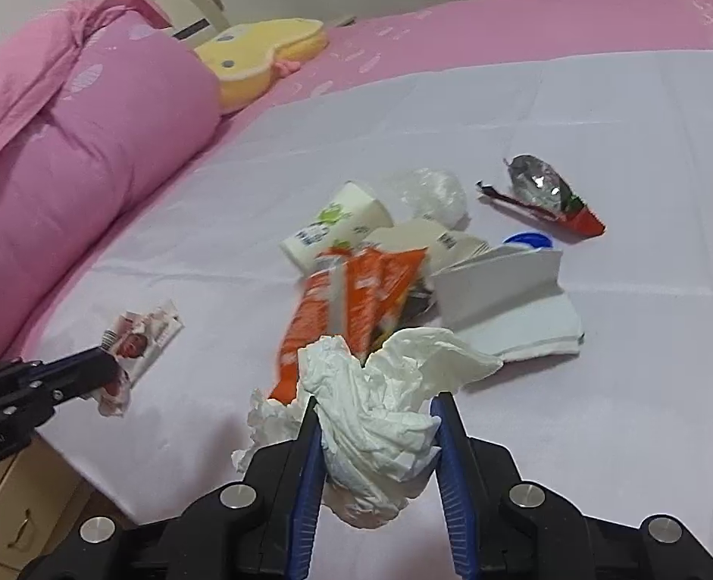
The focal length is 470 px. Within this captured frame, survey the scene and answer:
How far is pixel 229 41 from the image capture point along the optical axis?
1.080 metres

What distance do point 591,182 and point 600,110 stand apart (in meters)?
0.161

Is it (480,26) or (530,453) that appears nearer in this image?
(530,453)

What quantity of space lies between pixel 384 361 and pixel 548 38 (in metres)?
0.831

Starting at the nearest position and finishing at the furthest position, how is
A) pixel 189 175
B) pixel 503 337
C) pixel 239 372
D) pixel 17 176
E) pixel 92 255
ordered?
pixel 503 337 < pixel 239 372 < pixel 17 176 < pixel 92 255 < pixel 189 175

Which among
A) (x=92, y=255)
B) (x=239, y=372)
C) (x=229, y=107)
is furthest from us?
(x=229, y=107)

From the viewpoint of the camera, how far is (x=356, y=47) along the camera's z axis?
1.108 m

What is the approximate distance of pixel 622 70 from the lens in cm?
52.1

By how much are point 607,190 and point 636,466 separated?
0.248 m

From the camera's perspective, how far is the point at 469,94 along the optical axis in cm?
61.7

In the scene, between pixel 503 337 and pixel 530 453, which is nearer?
pixel 530 453

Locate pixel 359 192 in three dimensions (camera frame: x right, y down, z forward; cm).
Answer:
(0.2, -7.9, 37.7)

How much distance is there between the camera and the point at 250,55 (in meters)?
1.059

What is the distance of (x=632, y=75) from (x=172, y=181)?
31.75 inches

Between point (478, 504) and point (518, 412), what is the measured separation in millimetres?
186

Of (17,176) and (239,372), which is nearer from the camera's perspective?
(239,372)

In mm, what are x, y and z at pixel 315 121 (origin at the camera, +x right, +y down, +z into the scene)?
(-71, -288, 765)

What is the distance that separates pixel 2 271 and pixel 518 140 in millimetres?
741

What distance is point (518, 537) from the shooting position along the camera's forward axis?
0.070 metres

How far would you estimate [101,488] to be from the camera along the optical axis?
382 mm

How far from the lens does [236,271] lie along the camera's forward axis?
48.6 cm

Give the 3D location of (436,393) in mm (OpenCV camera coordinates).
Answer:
(21, 27, 118)

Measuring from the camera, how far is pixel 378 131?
62.8cm
